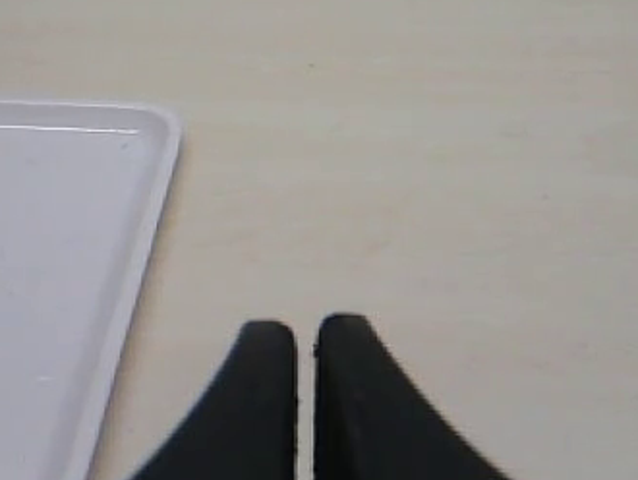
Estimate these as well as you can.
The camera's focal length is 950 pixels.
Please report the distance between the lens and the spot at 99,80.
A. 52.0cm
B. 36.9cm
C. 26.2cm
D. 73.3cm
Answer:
A
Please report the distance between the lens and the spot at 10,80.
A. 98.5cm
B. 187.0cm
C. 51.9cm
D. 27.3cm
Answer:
C
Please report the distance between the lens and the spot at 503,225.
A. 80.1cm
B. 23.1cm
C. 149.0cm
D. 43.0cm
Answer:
D
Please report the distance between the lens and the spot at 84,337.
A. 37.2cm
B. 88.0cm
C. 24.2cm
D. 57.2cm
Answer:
A
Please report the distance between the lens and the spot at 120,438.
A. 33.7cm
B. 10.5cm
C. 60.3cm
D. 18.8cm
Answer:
A
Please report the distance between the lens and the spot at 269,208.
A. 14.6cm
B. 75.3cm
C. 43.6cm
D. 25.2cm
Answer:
C
